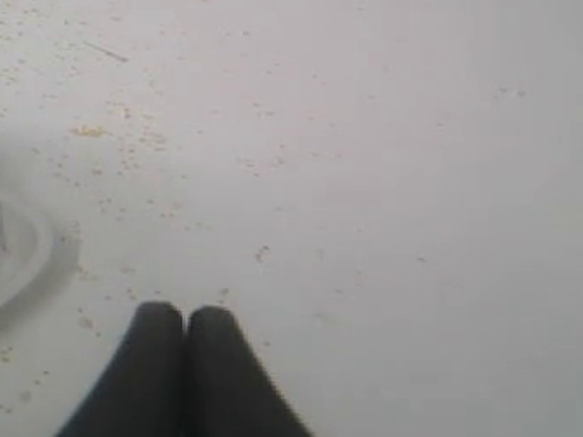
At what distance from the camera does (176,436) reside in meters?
0.094

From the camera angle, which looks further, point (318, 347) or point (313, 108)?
point (313, 108)

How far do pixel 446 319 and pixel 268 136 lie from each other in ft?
0.420

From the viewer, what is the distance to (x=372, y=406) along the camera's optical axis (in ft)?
0.969

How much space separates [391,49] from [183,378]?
0.390 metres

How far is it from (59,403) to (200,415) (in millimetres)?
214

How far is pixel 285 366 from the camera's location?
30.6 cm

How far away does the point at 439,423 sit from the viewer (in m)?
0.292

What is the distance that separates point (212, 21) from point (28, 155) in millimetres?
150

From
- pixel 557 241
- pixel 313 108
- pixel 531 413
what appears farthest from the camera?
pixel 313 108

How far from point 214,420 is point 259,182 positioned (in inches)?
11.53

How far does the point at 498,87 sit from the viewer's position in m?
0.437

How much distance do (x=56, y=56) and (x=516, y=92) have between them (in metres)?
0.241

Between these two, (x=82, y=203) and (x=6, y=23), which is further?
(x=6, y=23)

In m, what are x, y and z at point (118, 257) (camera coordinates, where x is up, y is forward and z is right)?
(-0.016, 0.342, -0.069)

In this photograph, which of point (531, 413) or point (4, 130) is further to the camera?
point (4, 130)

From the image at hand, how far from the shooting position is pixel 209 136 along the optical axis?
404 millimetres

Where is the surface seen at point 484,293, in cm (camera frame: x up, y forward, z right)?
(-2.7, 33.4, 7.1)

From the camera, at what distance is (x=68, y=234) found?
0.350 m

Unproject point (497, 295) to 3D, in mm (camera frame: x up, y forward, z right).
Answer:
(-28, 334, 75)

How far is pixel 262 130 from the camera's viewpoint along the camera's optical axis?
40.7cm

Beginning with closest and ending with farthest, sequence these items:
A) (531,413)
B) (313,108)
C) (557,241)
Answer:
(531,413) → (557,241) → (313,108)

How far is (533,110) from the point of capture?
42.4 cm
